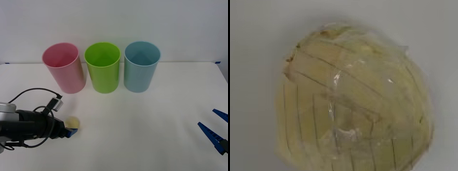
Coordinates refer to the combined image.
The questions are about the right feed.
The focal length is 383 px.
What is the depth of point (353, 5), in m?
0.194
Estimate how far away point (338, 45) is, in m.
0.144
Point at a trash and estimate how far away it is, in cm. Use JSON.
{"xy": [353, 106], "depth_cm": 13.2}
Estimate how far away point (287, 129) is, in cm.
14.7
